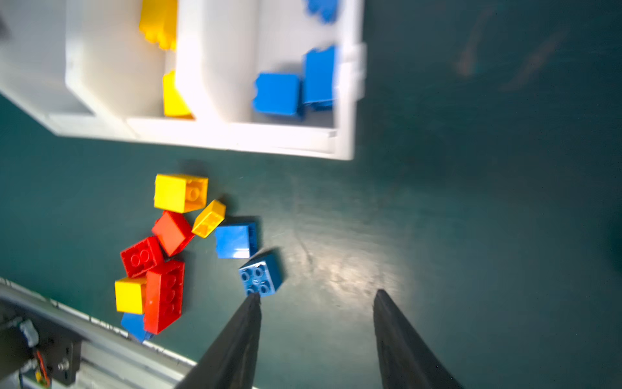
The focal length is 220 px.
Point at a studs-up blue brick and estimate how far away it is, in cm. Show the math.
Position in the image: (260, 274)
Edges: (242, 283), (279, 271)
Size in the image = sqrt((279 - 242)^2 + (283 - 271)^2) = 39 px
Real size: about 3.7 cm
Depth = focal length * real size / size in the image = 220 * 3.7 / 39 = 20.9 cm
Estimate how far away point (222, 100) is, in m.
0.180
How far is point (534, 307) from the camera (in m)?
0.177
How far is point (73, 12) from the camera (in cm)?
18.5
